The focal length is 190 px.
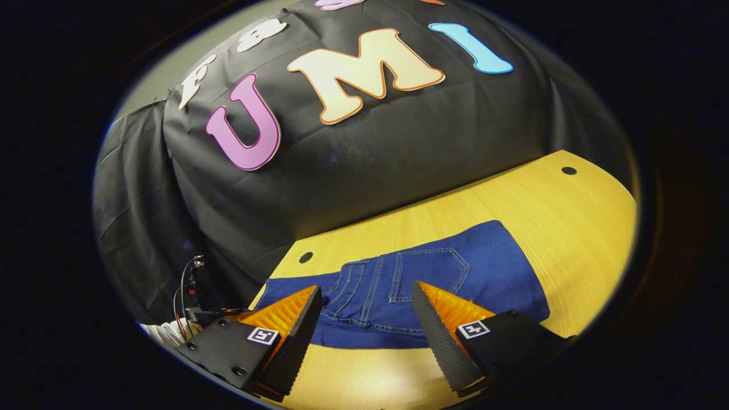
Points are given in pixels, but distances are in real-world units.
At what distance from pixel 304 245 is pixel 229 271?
0.626m

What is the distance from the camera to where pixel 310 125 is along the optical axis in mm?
426

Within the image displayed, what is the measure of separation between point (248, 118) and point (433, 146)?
1.771ft

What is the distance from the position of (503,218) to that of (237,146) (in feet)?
2.477

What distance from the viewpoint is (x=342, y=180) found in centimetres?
51.1

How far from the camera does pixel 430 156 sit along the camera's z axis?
1.466 feet

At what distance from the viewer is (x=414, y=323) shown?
0.192 meters

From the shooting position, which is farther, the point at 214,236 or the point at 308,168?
the point at 214,236

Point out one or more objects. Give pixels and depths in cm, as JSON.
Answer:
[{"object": "back pocket", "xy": [430, 273], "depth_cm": 26.1}]

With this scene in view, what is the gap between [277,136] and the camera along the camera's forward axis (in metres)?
0.430

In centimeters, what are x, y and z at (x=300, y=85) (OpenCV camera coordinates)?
(-18.0, -38.8, 36.7)

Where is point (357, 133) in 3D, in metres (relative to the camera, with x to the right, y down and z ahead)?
(-0.019, -0.222, 0.432)

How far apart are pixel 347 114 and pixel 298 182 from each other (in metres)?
0.270

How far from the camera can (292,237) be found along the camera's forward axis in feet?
2.150

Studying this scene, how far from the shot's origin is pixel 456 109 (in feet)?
1.183

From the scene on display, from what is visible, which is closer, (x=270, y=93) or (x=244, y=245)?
(x=270, y=93)

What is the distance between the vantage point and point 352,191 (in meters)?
0.530
